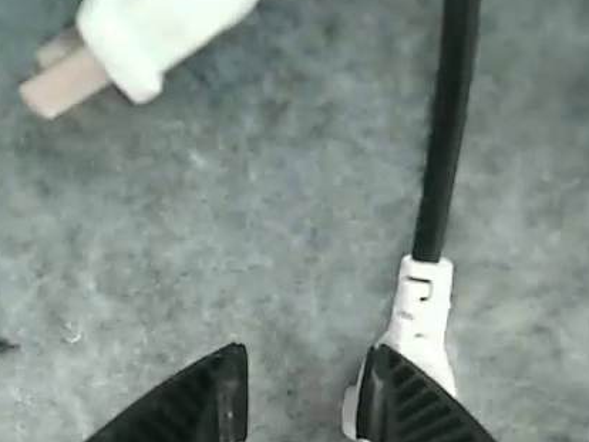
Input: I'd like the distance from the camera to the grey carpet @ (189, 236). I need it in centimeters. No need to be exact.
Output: 13 centimeters
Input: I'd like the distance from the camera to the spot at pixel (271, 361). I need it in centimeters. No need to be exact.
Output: 14 centimeters
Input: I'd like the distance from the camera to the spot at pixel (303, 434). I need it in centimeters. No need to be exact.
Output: 15 centimeters
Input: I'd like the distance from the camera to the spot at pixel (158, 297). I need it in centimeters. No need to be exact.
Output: 13 centimeters
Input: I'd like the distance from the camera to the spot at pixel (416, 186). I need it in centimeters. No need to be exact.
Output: 12 centimeters
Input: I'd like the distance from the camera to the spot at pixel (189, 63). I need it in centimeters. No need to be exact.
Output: 12 centimeters
